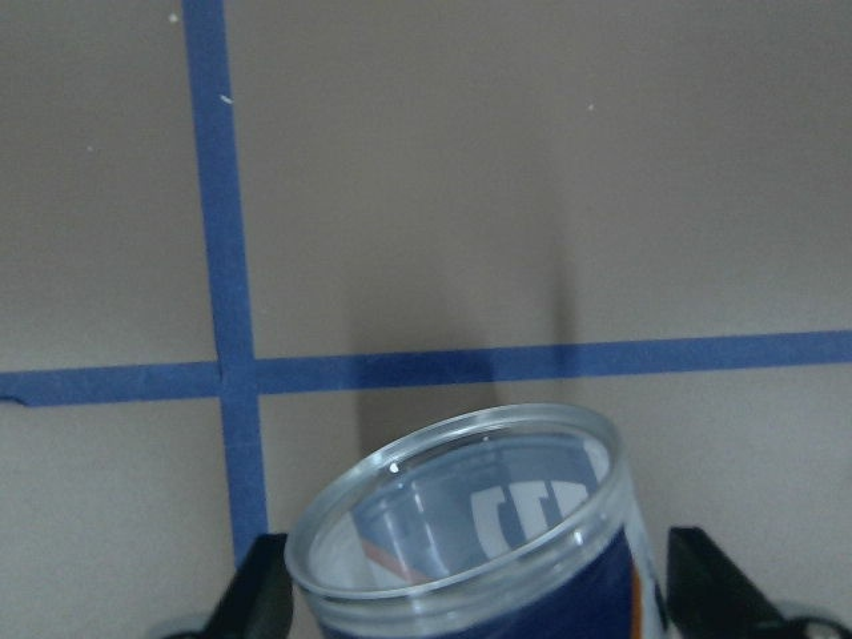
Lining the jaws up with the tennis ball bucket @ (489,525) requires a translation of 0.1 inches to the right and 0.2 inches up.
